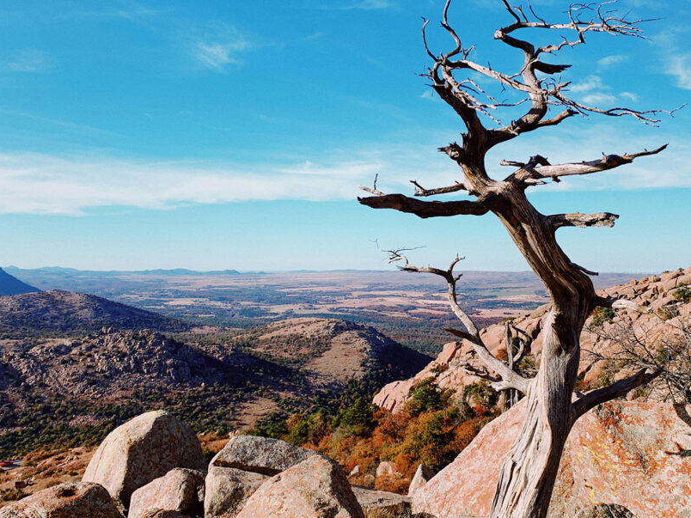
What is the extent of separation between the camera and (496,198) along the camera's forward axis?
5.50m

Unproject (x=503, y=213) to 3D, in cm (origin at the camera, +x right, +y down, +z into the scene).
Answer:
(198, -57, 568)

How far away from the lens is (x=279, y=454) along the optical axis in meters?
12.9

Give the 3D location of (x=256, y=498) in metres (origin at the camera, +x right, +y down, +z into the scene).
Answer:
(-1.83, 4.93, 9.40)

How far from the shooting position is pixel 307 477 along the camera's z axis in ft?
30.7

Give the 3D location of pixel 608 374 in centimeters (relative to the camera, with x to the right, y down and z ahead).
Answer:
(1604, 707, 2801)

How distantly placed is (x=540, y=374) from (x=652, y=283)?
160ft

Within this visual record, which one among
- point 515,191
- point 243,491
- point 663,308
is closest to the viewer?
point 515,191

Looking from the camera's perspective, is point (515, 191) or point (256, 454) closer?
point (515, 191)

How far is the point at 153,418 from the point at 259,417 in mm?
47462

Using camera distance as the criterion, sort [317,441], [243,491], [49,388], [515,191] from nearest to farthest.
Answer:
[515,191]
[243,491]
[317,441]
[49,388]

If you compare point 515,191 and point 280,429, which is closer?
point 515,191

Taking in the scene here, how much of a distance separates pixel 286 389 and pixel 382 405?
39.0 meters

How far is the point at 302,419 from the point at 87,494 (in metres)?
28.9

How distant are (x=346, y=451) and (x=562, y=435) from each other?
87.3 ft

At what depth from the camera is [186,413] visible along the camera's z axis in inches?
2345

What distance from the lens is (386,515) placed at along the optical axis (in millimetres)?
9777

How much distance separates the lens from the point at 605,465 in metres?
9.10

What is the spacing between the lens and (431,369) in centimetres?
4536

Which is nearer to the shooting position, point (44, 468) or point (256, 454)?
point (256, 454)

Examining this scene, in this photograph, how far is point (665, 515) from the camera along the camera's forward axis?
8233mm

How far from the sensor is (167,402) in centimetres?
6585

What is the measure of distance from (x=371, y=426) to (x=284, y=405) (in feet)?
115
